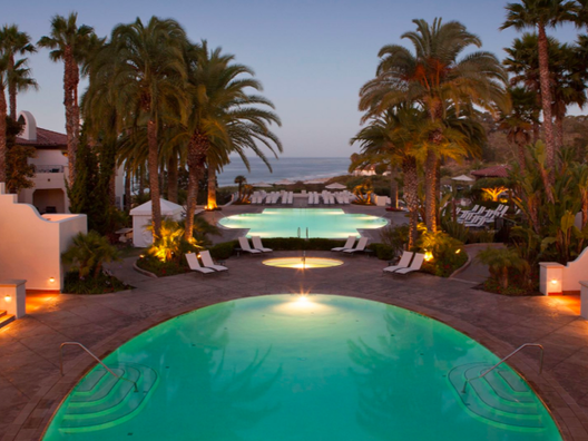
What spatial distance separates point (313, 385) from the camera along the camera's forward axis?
836 cm

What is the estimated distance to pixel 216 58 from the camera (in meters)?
16.9

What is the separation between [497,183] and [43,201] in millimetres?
30027

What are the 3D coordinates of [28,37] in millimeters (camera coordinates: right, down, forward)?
(-12868, -8876, 25128)

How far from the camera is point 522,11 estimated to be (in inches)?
667

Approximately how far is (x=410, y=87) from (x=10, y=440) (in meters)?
13.3

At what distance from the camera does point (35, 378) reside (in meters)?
8.02

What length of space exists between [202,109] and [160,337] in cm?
832

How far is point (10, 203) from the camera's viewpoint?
13321 mm

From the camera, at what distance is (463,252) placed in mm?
16438

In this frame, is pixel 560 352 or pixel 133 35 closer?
pixel 560 352

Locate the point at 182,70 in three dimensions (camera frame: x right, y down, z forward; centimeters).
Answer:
(-313, -419, 1447)

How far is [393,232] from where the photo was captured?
18407 millimetres

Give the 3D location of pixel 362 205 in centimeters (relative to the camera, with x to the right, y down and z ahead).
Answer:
(527, -115, 3964)

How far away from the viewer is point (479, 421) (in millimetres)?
7084

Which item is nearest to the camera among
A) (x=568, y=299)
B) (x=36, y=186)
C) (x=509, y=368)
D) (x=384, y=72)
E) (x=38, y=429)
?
(x=38, y=429)

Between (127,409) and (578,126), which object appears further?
(578,126)

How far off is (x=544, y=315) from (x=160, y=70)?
12.1 m

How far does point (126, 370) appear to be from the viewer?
8.77m

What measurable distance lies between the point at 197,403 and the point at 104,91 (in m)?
11.1

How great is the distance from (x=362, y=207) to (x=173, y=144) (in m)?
22.7

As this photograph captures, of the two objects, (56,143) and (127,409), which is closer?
(127,409)

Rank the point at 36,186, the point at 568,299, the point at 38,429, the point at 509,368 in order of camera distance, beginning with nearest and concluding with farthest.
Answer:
the point at 38,429, the point at 509,368, the point at 568,299, the point at 36,186
